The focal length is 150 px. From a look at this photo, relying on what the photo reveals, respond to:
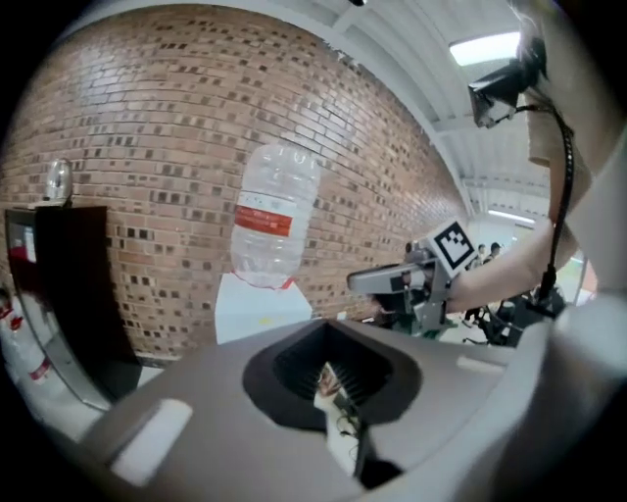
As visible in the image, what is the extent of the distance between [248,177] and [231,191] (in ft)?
1.05

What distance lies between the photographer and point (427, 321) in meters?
0.17

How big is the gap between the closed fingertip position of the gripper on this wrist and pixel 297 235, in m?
0.36

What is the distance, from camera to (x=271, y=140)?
616 mm

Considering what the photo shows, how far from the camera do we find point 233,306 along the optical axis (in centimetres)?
37.3

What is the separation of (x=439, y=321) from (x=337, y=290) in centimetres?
96.2

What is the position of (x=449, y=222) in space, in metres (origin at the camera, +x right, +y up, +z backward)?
(0.176, 0.037, -0.162)

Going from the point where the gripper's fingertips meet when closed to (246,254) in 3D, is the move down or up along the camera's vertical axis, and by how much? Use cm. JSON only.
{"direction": "up", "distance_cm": 3.9}

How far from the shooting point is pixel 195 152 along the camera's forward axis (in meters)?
0.47

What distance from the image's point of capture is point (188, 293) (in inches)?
23.74

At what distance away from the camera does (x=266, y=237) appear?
384 millimetres

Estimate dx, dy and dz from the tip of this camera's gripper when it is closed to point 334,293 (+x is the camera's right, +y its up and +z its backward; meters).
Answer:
(0.106, -0.284, -0.988)

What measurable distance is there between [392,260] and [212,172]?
1.54 meters

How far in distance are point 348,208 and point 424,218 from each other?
1218 mm

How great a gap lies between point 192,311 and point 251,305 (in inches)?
22.40

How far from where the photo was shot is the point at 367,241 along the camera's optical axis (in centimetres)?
112.4

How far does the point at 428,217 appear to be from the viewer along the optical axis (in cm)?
159.2

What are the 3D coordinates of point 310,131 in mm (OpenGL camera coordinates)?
(-52, 645, -687)

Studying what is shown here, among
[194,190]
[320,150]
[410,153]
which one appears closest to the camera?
[194,190]

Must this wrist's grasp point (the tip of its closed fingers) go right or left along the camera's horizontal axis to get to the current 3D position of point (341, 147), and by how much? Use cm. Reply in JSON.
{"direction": "right", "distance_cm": 12.6}

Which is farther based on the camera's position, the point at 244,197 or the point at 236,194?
the point at 236,194

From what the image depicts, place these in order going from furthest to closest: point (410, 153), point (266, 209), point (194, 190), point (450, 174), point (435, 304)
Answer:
point (450, 174)
point (410, 153)
point (194, 190)
point (266, 209)
point (435, 304)

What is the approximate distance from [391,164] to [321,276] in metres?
1.04

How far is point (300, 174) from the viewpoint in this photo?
1.234ft

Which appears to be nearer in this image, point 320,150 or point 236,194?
point 236,194

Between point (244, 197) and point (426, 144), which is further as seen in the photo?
point (426, 144)

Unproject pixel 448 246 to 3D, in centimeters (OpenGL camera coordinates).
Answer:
(16.6, 0.4, -15.6)
